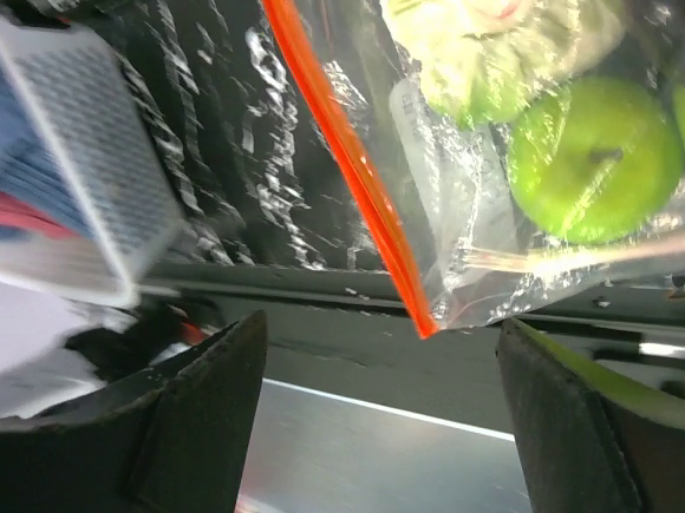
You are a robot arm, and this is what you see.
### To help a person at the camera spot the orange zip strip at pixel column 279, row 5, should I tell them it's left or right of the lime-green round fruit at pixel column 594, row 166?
left

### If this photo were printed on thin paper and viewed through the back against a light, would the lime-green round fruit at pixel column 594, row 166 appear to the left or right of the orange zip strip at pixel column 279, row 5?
left

